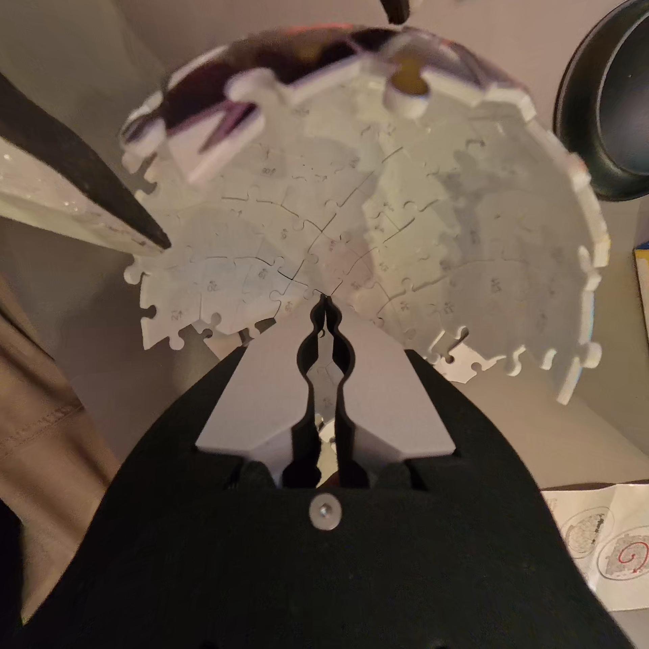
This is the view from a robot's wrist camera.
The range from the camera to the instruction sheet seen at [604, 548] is 22.9 cm.
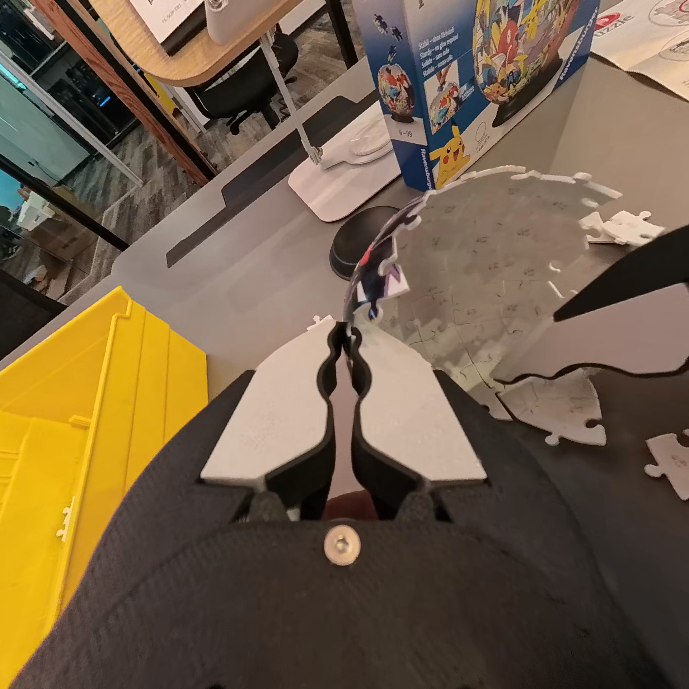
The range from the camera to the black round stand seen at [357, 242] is 27.7 cm.
